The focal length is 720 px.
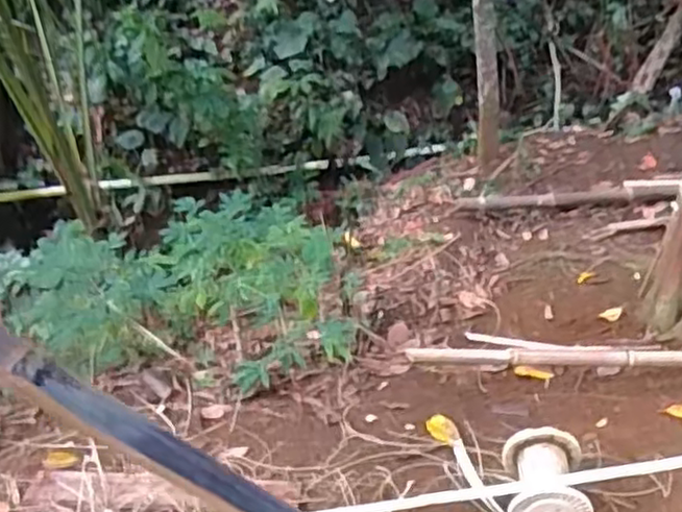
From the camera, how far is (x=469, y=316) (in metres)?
2.496

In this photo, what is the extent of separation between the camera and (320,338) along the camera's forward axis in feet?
7.745

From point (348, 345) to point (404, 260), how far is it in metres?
0.625

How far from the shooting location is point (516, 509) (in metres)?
1.594

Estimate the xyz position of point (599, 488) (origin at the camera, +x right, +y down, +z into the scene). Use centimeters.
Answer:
(64.9, 58.5, 172.8)

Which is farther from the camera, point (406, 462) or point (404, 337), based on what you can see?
point (404, 337)

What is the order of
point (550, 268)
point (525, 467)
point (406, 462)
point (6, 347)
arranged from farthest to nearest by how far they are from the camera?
point (550, 268) > point (406, 462) > point (525, 467) > point (6, 347)

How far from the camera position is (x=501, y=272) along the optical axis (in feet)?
8.919

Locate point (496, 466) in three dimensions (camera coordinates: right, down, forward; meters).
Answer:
(0.410, 0.554, 1.820)

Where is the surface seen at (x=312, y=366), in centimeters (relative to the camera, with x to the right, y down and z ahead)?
(-8.8, 35.8, 227.9)

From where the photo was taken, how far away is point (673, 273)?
2.203 m

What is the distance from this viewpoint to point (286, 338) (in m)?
2.447

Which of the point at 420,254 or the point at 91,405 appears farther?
the point at 420,254

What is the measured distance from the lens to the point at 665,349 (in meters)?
2.127

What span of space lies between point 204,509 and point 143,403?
1.676 ft

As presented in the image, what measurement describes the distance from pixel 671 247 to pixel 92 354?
6.488 ft

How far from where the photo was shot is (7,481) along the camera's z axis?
190.5cm

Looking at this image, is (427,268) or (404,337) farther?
(427,268)

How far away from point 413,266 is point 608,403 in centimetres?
96.5

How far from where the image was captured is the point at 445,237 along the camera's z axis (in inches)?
112.25

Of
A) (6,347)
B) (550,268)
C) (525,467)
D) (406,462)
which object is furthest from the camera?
(550,268)

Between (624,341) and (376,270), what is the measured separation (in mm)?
978

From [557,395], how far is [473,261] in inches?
34.57
